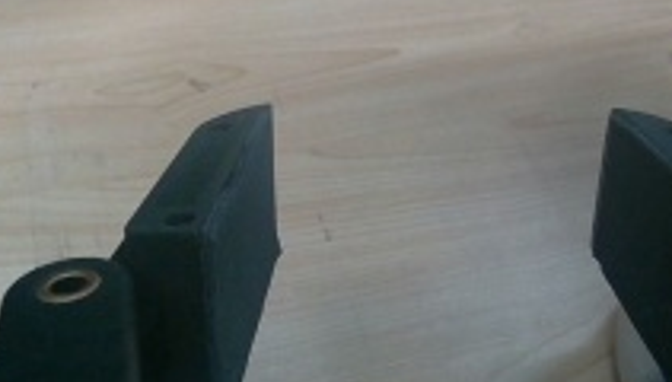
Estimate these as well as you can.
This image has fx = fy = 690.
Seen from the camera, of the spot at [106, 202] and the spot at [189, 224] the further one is the spot at [106, 202].
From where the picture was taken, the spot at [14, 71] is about 287mm away.
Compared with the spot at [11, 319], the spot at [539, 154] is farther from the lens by 223mm.
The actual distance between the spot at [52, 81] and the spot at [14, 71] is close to 16mm.
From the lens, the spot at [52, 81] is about 286mm away.
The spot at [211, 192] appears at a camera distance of 82mm.
